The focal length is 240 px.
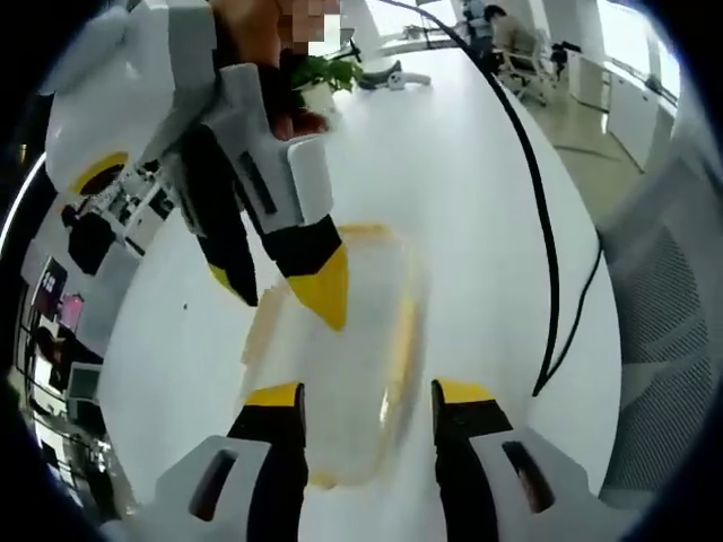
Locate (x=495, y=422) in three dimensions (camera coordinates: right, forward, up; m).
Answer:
(0.044, 0.062, -0.052)

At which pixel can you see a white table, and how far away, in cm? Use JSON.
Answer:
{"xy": [475, 192], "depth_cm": 26.0}

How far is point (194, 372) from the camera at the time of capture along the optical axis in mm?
247

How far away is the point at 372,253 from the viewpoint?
258 mm

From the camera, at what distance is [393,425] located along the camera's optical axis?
0.529 feet

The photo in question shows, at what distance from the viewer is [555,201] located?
0.711 feet

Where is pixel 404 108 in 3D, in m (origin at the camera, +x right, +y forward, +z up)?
(0.086, 0.456, 0.376)

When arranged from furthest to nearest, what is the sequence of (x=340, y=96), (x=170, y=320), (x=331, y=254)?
(x=340, y=96), (x=170, y=320), (x=331, y=254)

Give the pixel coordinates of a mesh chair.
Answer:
(667, 294)

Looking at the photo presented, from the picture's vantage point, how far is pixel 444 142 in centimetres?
33.5

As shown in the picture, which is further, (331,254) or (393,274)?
(393,274)

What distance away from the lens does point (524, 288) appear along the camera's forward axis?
0.184m

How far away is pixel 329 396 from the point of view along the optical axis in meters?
0.189

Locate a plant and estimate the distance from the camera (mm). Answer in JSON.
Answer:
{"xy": [328, 75], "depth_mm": 450}

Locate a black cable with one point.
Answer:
(540,203)

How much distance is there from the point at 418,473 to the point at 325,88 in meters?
0.723

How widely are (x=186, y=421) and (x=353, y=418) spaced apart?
250 mm

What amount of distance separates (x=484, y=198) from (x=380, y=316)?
0.604 feet

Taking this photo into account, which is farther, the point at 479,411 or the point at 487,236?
the point at 487,236

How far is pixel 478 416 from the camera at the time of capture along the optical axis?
0.068 meters

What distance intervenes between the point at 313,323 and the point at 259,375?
85 millimetres
